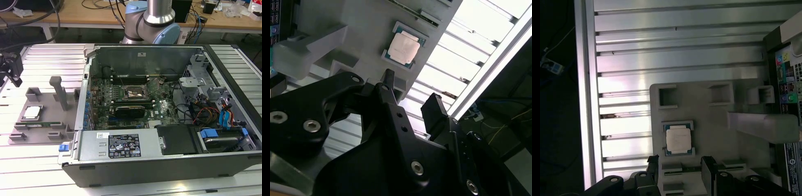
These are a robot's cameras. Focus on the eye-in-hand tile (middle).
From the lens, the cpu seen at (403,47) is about 258 mm away.
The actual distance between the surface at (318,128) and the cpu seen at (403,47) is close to 218 mm.
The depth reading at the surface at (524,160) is 1480 mm.
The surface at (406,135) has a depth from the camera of 76 mm.
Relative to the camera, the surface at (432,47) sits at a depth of 271 mm.
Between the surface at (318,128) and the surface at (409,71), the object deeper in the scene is the surface at (409,71).
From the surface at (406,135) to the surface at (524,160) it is 1897 mm.
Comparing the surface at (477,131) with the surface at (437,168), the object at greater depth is the surface at (477,131).
